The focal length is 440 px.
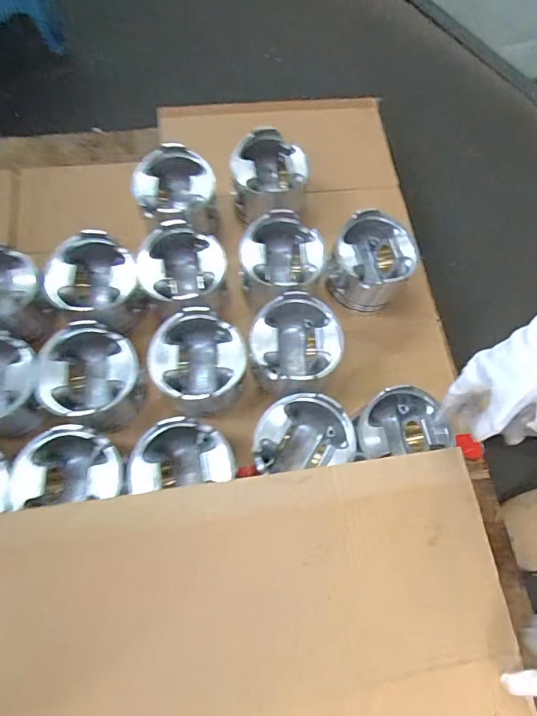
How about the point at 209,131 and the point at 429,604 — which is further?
the point at 209,131

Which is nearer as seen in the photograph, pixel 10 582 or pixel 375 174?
pixel 10 582

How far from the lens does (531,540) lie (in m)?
0.657

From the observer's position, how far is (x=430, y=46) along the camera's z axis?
47.11 inches

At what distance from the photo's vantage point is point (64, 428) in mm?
478

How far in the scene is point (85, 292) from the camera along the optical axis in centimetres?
58.8

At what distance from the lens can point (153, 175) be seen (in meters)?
0.630

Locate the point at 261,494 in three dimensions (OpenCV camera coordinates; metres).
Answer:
(-0.007, 0.140, 0.453)

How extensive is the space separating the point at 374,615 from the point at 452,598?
0.262 ft

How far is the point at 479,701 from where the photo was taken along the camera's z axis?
41.4cm

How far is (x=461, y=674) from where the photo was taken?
0.419 metres

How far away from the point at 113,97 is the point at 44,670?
1.106 meters

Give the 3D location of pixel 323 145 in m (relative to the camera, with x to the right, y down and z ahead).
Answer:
(0.113, -0.440, 0.912)

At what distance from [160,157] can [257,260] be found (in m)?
0.208

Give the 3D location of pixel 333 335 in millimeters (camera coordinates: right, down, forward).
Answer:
(77, -27, 525)

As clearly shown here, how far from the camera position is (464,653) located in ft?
1.390

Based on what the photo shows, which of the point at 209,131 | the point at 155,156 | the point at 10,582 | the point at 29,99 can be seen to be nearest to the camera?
the point at 10,582

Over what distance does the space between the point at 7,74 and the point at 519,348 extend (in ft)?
3.620

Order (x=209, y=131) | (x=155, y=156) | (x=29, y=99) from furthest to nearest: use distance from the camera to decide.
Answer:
1. (x=29, y=99)
2. (x=209, y=131)
3. (x=155, y=156)

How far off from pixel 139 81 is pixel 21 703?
1123 mm

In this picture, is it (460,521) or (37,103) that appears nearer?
(460,521)

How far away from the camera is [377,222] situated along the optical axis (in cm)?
60.9

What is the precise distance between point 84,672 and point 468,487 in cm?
41.6
